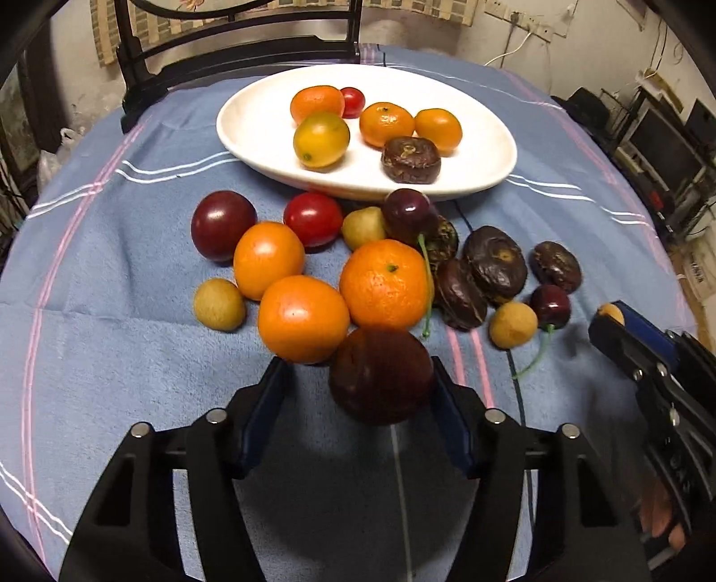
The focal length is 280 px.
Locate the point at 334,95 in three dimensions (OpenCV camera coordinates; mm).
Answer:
(-16, -158, 178)

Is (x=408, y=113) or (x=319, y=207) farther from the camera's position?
(x=408, y=113)

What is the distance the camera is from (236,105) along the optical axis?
0.19 metres

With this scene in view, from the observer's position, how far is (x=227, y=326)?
11.9cm

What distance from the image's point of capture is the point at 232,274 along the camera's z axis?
5.66 inches

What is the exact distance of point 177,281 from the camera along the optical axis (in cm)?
13.9

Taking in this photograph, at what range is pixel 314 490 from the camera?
0.10m

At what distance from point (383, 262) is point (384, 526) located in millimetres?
119

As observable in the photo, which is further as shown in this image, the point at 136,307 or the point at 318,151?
the point at 318,151

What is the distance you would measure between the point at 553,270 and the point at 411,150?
12.2 centimetres

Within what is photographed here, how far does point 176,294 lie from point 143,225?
0.08 m

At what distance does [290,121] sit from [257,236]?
0.16 m

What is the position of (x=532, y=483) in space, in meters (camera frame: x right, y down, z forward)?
(0.095, 0.100, 0.097)

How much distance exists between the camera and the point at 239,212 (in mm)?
129

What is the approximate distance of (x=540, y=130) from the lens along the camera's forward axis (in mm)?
285

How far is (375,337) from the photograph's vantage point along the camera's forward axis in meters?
0.10

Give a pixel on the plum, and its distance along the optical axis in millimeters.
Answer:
(381, 374), 89 millimeters

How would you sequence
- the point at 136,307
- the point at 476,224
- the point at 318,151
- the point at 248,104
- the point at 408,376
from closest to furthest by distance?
the point at 408,376
the point at 136,307
the point at 318,151
the point at 476,224
the point at 248,104
